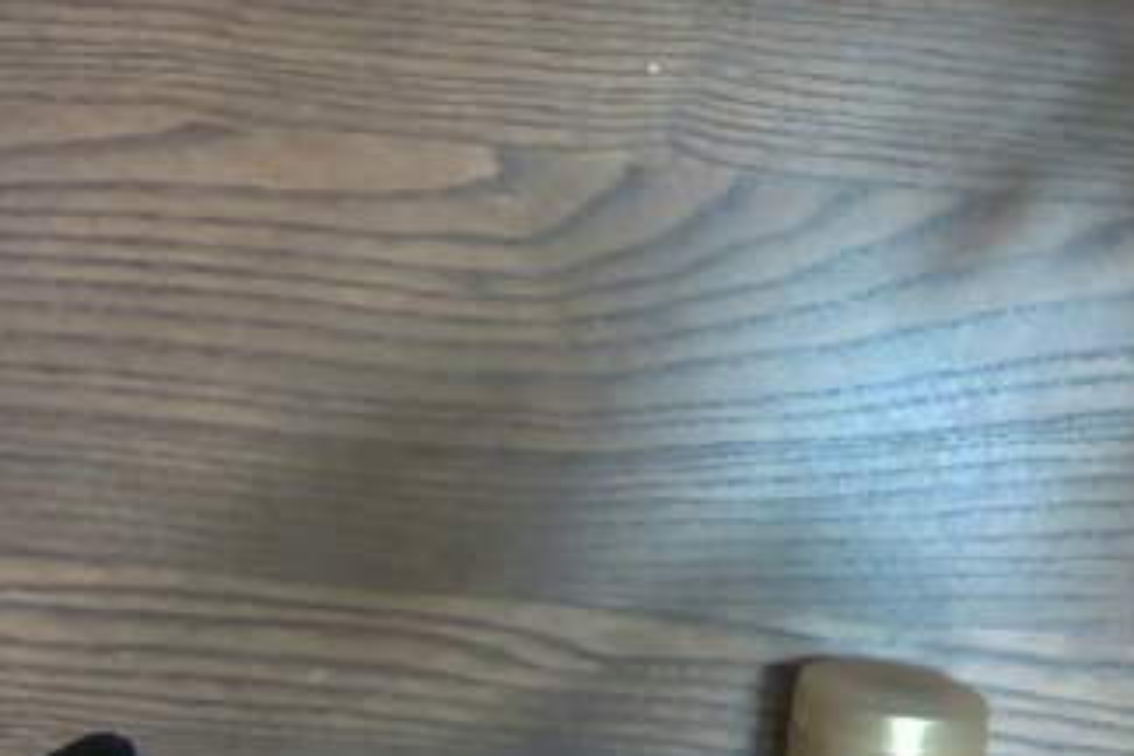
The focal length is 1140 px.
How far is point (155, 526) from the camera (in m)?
0.302
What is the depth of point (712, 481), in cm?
30.8
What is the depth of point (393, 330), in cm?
30.7
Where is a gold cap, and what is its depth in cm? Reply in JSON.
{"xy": [887, 726], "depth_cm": 26.0}
